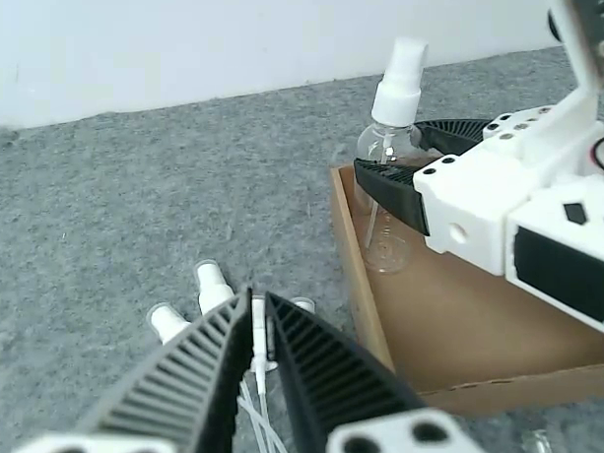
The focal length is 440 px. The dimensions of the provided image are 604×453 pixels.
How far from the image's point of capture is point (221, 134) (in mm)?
443

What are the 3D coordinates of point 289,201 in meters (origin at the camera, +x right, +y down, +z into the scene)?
(-0.011, -0.021, 0.373)

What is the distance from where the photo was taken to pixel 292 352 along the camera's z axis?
0.104 metres

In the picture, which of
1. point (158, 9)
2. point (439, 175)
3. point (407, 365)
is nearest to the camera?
point (439, 175)

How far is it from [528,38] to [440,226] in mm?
431

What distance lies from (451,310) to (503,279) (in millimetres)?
47

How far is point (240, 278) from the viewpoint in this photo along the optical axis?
1.056 feet

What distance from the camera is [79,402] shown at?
26.7 cm

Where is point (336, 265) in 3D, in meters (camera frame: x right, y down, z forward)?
(0.025, 0.029, 0.325)

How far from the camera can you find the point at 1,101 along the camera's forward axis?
446 millimetres

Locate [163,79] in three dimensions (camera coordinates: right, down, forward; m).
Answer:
(-0.144, -0.153, 0.463)

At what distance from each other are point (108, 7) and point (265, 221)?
9.79 inches

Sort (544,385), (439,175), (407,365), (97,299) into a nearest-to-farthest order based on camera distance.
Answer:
(439,175), (544,385), (407,365), (97,299)

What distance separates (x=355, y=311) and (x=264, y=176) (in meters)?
0.165

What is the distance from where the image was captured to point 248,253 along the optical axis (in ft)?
1.107

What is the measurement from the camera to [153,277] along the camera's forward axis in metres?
0.327

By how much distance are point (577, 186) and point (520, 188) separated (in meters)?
0.023

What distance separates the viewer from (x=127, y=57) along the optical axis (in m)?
0.441

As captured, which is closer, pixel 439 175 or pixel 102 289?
pixel 439 175

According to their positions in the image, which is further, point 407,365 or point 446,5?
point 446,5

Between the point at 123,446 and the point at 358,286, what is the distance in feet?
0.643

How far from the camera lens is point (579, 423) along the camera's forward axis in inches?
9.59

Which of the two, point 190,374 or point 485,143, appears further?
point 485,143
